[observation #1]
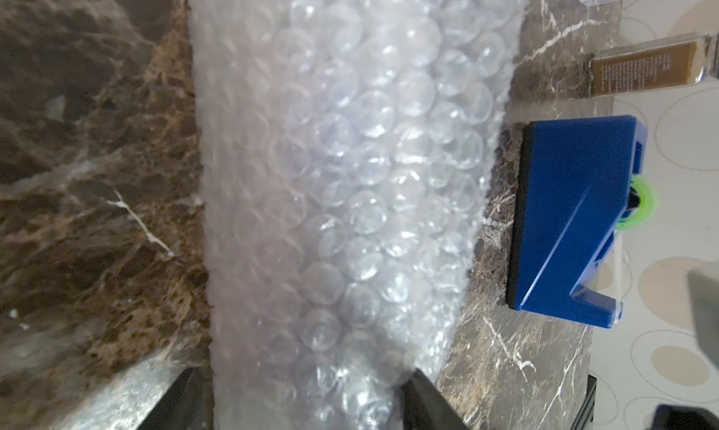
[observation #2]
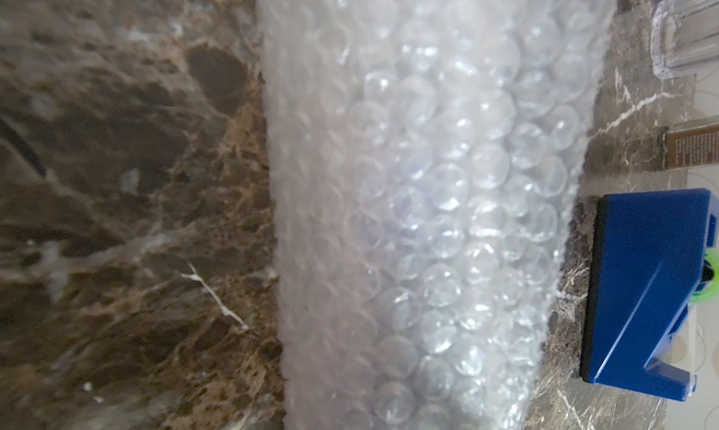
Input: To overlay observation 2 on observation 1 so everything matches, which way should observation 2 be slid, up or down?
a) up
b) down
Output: a
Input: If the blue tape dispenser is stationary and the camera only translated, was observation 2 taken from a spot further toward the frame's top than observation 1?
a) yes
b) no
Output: a
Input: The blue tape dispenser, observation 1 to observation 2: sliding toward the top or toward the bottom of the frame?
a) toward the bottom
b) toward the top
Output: a
